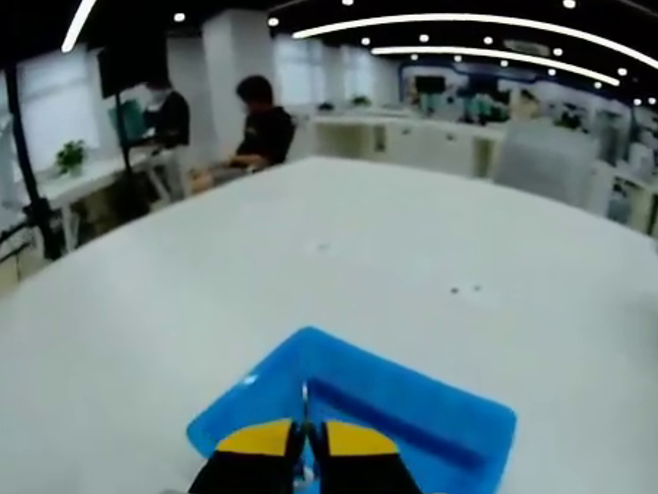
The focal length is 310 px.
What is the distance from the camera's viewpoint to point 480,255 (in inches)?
16.66

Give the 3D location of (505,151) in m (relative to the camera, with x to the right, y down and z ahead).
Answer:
(0.732, -0.404, 1.095)

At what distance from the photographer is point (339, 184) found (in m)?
0.748

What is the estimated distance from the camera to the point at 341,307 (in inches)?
13.12

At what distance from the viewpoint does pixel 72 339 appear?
276 millimetres

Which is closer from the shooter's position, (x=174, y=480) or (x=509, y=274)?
(x=174, y=480)

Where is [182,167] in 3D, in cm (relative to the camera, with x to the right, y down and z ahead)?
(-108.5, -61.4, 208.5)

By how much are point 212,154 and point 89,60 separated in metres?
2.406

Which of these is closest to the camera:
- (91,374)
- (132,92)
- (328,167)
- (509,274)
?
(91,374)

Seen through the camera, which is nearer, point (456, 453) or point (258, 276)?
point (456, 453)

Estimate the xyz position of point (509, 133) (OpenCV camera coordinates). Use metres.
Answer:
(0.758, -0.481, 1.079)

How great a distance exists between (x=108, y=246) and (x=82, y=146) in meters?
2.665

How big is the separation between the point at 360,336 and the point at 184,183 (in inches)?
87.56

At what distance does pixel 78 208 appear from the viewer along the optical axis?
1.979m

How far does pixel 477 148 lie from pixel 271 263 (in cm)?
227.9

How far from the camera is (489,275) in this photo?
37.6 centimetres

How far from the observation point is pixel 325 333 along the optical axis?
22.0 cm

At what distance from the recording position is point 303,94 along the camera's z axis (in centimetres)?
496.3

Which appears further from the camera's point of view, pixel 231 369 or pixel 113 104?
pixel 113 104

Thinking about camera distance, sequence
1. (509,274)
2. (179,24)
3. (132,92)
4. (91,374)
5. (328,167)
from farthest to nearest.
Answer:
(179,24), (132,92), (328,167), (509,274), (91,374)

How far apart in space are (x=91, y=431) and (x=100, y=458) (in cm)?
3.2

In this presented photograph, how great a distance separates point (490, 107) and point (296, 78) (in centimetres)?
320.9

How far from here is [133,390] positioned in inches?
8.79
